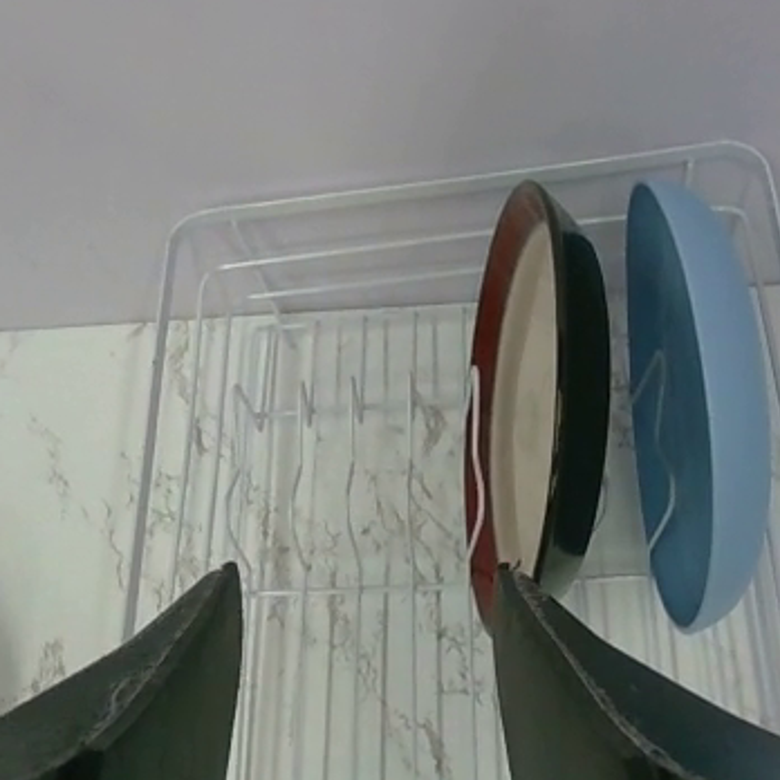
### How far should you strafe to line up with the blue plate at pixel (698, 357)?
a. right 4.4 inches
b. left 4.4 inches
a.

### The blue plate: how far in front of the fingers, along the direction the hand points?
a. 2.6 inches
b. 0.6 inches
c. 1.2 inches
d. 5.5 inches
d.

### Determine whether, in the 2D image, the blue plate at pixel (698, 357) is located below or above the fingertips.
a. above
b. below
a.

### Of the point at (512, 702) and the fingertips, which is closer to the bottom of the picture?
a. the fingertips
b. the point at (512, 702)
b.

